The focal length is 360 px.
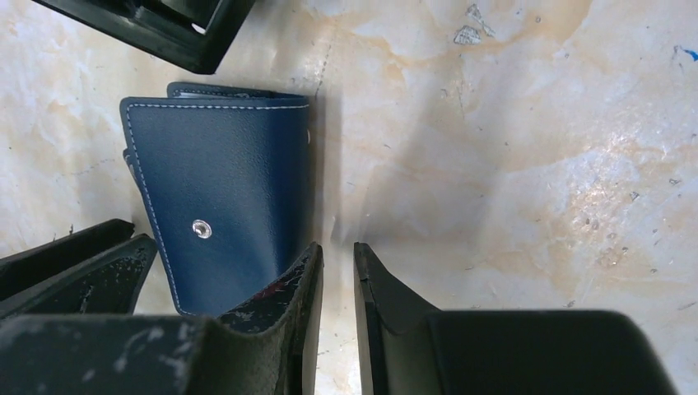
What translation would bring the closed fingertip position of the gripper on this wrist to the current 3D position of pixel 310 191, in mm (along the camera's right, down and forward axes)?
(-13, -24, 8)

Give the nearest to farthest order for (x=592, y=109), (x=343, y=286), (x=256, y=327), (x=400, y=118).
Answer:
(x=256, y=327) → (x=592, y=109) → (x=400, y=118) → (x=343, y=286)

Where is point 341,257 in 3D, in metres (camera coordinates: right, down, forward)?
(-0.004, 0.026, 0.162)

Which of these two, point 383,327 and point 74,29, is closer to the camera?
point 383,327

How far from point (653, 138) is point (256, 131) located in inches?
4.90

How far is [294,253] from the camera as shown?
5.86 inches

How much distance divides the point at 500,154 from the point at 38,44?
0.824ft

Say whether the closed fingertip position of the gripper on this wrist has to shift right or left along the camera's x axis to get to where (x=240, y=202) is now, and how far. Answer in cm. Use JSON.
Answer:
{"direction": "left", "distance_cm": 3.8}

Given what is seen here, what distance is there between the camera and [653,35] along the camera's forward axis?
96 millimetres

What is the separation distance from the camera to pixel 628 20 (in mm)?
98

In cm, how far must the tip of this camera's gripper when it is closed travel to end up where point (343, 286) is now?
2.7

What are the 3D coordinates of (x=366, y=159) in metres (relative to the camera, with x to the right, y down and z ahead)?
(0.007, -0.016, 0.142)

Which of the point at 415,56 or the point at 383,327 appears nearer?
the point at 383,327

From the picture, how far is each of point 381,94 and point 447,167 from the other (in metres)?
0.036

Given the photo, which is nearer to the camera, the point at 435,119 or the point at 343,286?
the point at 435,119

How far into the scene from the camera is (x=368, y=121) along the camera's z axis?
13.6 centimetres

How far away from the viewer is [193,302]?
0.166 m

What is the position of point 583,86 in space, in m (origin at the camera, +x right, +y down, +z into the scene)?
(0.071, -0.034, 0.106)

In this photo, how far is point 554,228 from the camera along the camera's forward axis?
0.122 meters

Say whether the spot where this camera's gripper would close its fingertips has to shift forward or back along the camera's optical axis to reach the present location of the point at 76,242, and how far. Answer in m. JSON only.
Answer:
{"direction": "forward", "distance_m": 0.046}

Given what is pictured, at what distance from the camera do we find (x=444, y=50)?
0.118 meters

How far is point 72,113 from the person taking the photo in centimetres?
20.7

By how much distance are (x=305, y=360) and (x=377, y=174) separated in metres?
0.072

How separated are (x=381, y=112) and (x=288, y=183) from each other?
44 mm

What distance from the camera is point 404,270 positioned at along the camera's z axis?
151 mm

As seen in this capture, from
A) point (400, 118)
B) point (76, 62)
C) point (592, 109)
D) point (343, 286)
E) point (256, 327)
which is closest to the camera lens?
point (256, 327)
